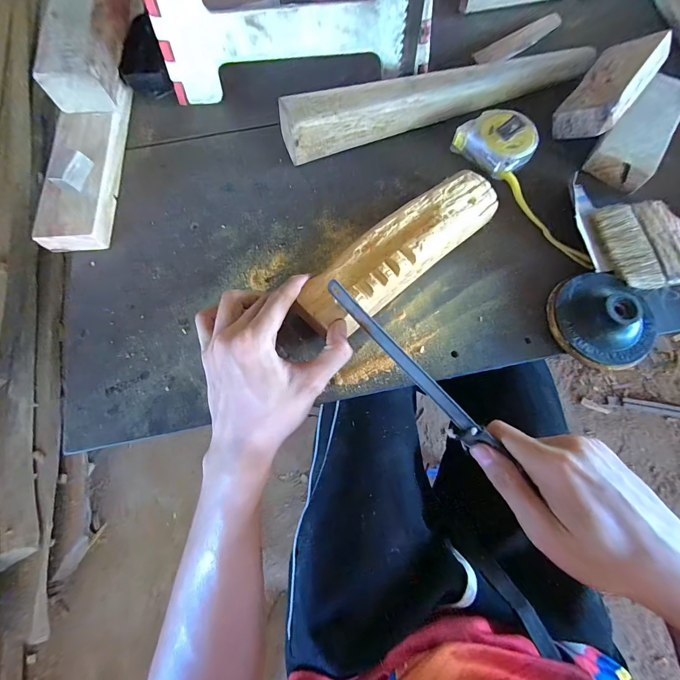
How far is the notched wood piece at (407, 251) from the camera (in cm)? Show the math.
Edge pixels: (308, 324), (485, 179)
True span ≈ 20.8 cm
Apparent span = √((485 − 308)² + (324 − 179)²) = 229 px
Focal length ≈ 330 px
Distance from the camera = focal length × true span ÷ apparent span = 330 × 20.8 ÷ 229 = 30.0 cm
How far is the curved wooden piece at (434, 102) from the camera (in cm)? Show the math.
Edge pixels: (281, 136), (593, 47)
True span ≈ 35.2 cm
Apparent span = √((593 − 281)² + (136 − 47)²) = 324 px
Distance from the camera = focal length × true span ÷ apparent span = 330 × 35.2 ÷ 324 = 35.9 cm
